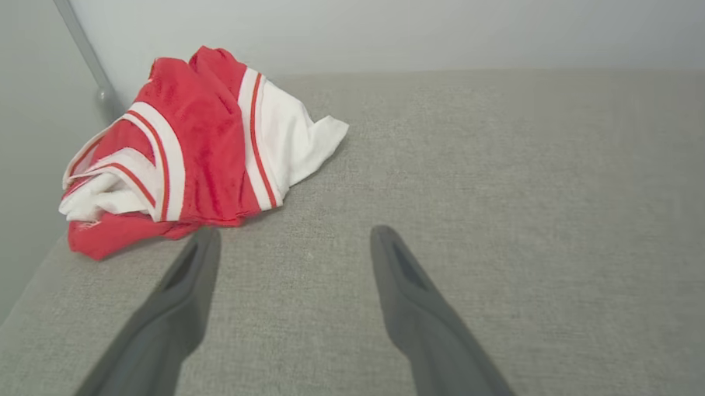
The nearer to the camera, of the spot at 493,188 and the spot at 26,234, is the spot at 493,188.
A string stretched from the spot at 157,1 to the spot at 668,208 would measure 659 mm.
The spot at 7,14 sits 459 mm from the camera.
The spot at 7,14 lies at a distance from the spot at 280,255 of about 558 mm.
The Euclidean distance from the spot at 493,188 to the spot at 299,300 measures 148 mm.
The camera is separated from the spot at 668,208 by 246 mm.
